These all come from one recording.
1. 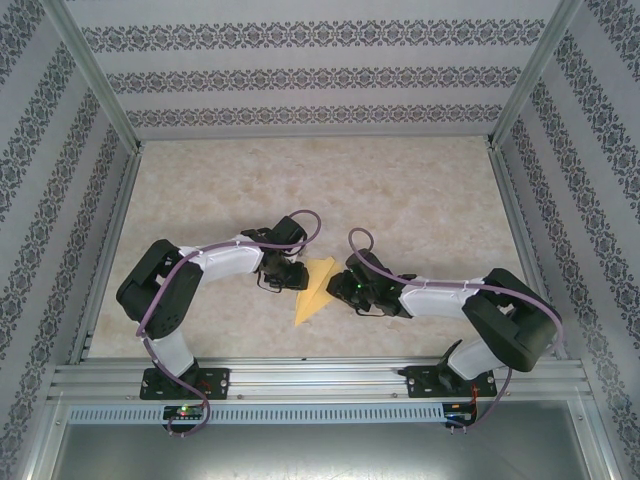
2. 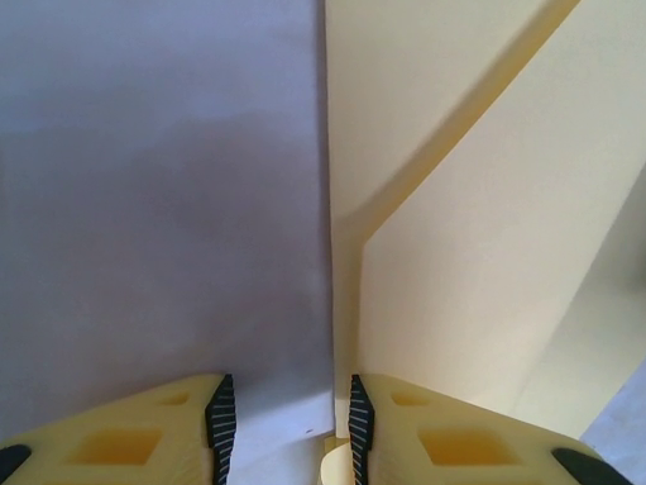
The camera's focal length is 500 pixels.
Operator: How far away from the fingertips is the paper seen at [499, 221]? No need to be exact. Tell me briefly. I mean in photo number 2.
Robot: The paper seen at [499, 221] is 5 centimeters away.
